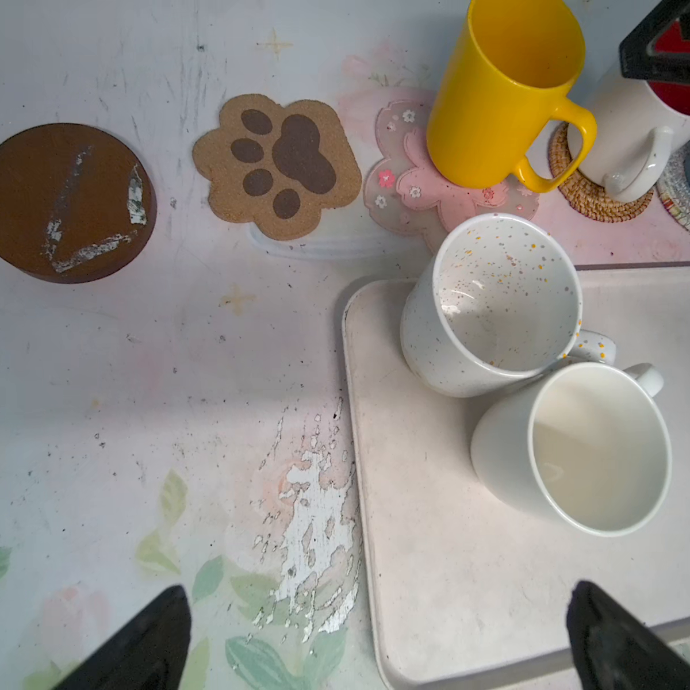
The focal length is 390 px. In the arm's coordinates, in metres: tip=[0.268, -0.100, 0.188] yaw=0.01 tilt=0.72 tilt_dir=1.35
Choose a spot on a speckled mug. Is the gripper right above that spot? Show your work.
Speckled mug: pixel (493, 310)
Where the gripper would land: (329, 505)
Offset right in the image ≈ 0.120 m
Offset up in the image ≈ 0.133 m
Image right, in the arm's axes = (cos(yaw), sin(yaw)) = (cos(0.01), sin(0.01)) = (1.000, 0.010)
Image up, in the arm's axes = (-sin(yaw), cos(yaw)) = (-0.010, 1.000)
Move = offset right * image right + offset up * image up = 0.120 * (1.000, 0.010) + 0.133 * (-0.010, 1.000) = (0.119, 0.134) m
Goal = tip + move = (0.268, -0.100) + (0.119, 0.134) = (0.387, 0.034) m
Distance to move = sqrt(0.119^2 + 0.134^2) = 0.179 m
Lined up (within 0.02 m)? 0.179 >= 0.02, so no
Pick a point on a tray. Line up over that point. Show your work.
Tray: pixel (474, 568)
Where the gripper would land: (329, 505)
Offset right in the image ≈ 0.102 m
Offset up in the image ≈ -0.042 m
Image right, in the arm's axes = (cos(yaw), sin(yaw)) = (cos(0.01), sin(0.01)) = (1.000, 0.010)
Image up, in the arm's axes = (-sin(yaw), cos(yaw)) = (-0.010, 1.000)
Move = offset right * image right + offset up * image up = 0.102 * (1.000, 0.010) + (-0.042) * (-0.010, 1.000) = (0.102, -0.041) m
Goal = tip + move = (0.268, -0.100) + (0.102, -0.041) = (0.370, -0.141) m
Distance to move = sqrt(0.102^2 + (-0.041)^2) = 0.110 m
Already lined up (within 0.02 m)? 0.110 >= 0.02, so no
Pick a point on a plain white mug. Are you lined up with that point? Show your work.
Plain white mug: pixel (604, 422)
Where the gripper would land: (329, 505)
Offset right in the image ≈ 0.158 m
Offset up in the image ≈ 0.047 m
Image right, in the arm's axes = (cos(yaw), sin(yaw)) = (cos(0.01), sin(0.01)) = (1.000, 0.010)
Image up, in the arm's axes = (-sin(yaw), cos(yaw)) = (-0.010, 1.000)
Move = offset right * image right + offset up * image up = 0.158 * (1.000, 0.010) + 0.047 * (-0.010, 1.000) = (0.158, 0.049) m
Goal = tip + move = (0.268, -0.100) + (0.158, 0.049) = (0.426, -0.051) m
Distance to move = sqrt(0.158^2 + 0.049^2) = 0.165 m
Lined up (within 0.02 m)? 0.165 >= 0.02, so no
